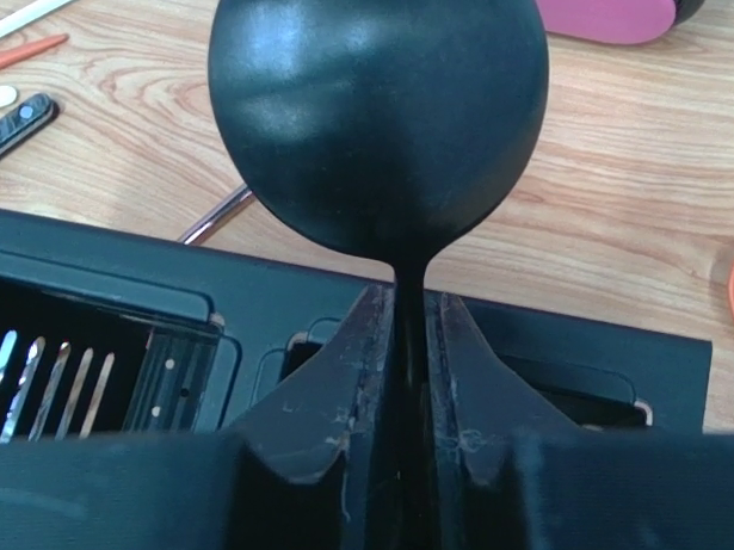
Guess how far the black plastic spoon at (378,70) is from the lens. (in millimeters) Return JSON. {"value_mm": 100}
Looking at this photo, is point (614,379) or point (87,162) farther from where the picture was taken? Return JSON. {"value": "point (87,162)"}
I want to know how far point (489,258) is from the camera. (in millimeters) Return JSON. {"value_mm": 297}
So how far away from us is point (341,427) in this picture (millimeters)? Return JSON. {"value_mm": 88}
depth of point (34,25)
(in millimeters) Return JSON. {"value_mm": 371}
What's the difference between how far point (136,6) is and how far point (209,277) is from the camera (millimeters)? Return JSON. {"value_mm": 186}
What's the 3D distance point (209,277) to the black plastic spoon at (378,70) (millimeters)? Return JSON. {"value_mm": 87}
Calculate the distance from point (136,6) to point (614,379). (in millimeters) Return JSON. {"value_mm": 300}
